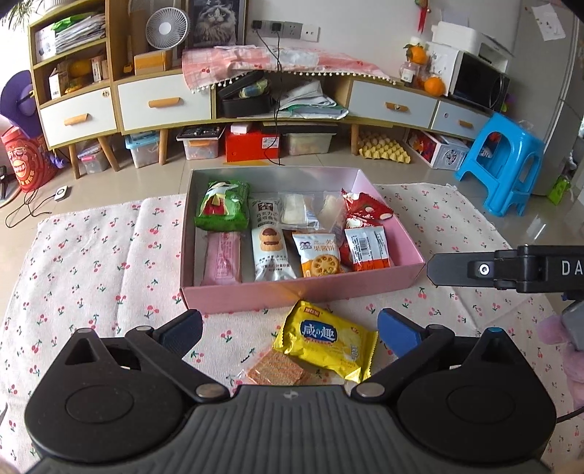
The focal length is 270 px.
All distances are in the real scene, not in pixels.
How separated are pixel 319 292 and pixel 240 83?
86.3 centimetres

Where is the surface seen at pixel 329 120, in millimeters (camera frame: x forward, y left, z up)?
(1009, -161, 517)

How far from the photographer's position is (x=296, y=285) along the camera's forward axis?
0.236 m

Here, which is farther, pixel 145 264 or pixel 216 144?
pixel 216 144

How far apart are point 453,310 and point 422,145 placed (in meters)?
1.314

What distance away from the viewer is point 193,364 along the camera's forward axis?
8.22 inches

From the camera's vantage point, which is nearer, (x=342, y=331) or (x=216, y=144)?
(x=342, y=331)

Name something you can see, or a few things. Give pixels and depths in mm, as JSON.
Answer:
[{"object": "wafer pack", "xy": [276, 371], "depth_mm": 195}]

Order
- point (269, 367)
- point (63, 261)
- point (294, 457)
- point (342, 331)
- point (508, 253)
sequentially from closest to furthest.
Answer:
point (294, 457) < point (508, 253) < point (269, 367) < point (342, 331) < point (63, 261)

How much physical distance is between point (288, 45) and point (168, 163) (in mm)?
744

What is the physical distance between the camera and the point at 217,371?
207 mm

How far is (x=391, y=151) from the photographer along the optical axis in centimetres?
122.8

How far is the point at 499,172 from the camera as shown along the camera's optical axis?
1169 millimetres

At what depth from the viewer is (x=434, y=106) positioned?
1023 millimetres

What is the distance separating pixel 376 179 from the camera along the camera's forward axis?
1.081m

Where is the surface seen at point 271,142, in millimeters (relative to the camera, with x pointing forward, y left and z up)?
(1036, 73, 424)

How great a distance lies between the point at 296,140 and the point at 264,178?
0.800m

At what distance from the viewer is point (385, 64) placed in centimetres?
106.0
